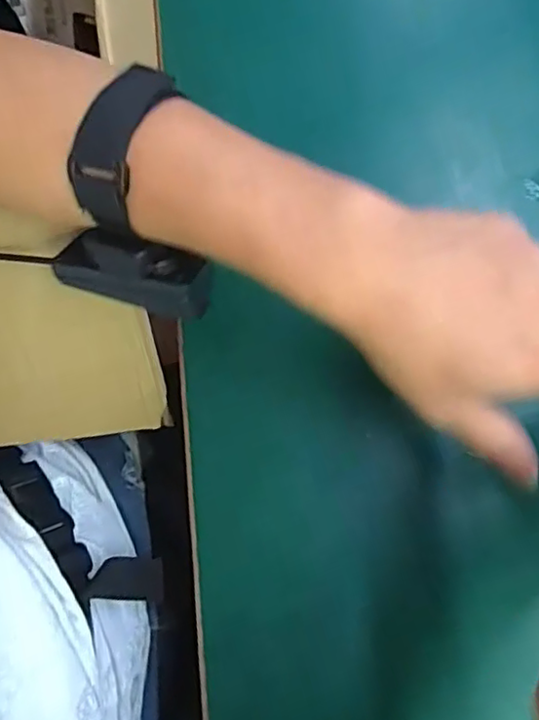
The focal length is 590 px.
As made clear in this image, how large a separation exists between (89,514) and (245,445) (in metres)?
0.120

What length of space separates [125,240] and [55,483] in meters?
0.247

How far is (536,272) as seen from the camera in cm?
22.6

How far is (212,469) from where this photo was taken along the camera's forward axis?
40.9 cm

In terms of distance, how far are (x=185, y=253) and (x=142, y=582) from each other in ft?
0.781

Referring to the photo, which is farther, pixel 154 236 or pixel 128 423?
pixel 128 423

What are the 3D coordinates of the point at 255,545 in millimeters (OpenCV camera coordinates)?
(-7, 109, 396)

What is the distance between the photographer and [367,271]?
0.210 m

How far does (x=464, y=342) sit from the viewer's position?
21.2 centimetres

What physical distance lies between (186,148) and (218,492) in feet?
0.806

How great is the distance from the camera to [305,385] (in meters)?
0.415

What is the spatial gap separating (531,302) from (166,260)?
0.501 ft

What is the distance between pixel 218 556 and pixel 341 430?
0.360 ft

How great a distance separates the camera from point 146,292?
27.0cm

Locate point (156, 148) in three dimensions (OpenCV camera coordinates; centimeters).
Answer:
(-4.4, -8.6, 22.4)

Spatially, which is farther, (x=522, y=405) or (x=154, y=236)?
(x=522, y=405)

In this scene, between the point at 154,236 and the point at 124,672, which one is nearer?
the point at 154,236

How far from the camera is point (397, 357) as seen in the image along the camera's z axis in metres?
0.225

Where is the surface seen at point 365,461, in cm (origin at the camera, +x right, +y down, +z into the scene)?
(6.6, 6.2, 41.0)

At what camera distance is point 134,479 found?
18.19 inches

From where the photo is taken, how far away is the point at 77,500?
1.441 feet
